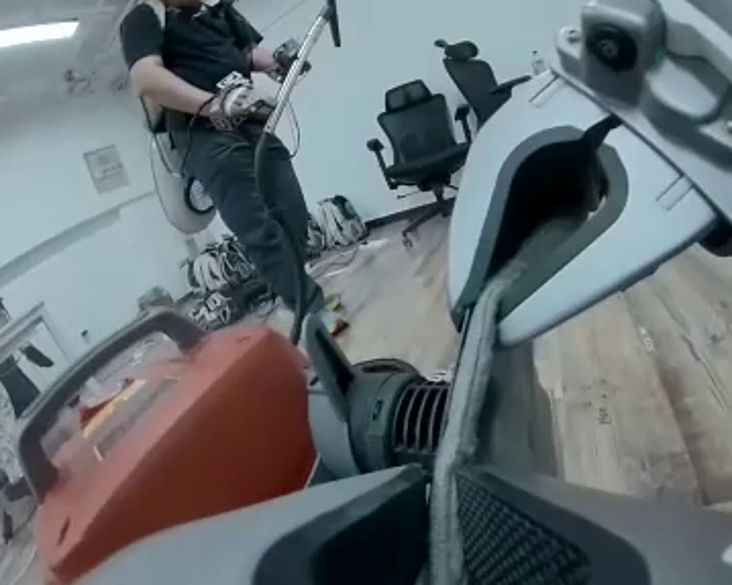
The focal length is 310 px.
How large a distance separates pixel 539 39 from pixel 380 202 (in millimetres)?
1842

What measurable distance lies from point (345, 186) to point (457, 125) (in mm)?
1184

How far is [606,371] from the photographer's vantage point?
502 millimetres

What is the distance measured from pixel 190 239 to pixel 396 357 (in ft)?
13.751

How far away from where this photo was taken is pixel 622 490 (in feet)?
0.985

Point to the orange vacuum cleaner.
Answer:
[170, 445]

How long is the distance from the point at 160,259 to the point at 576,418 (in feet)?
15.316

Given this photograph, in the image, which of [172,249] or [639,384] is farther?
[172,249]

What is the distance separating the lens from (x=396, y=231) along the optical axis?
243.6 cm

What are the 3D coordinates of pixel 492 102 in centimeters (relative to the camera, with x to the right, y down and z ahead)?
(71.6, -118.2, 162.4)

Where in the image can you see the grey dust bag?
(474, 343)

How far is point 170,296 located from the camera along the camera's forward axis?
12.445ft

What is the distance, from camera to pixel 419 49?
2.033 meters

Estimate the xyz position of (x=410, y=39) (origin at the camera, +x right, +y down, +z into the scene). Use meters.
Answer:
(0.252, -1.957, 2.020)

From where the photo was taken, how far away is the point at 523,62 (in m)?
1.742

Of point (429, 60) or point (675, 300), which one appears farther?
point (429, 60)

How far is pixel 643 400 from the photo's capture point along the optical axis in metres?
0.400

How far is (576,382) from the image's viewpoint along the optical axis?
522 millimetres

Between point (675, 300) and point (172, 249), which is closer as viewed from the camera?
point (675, 300)
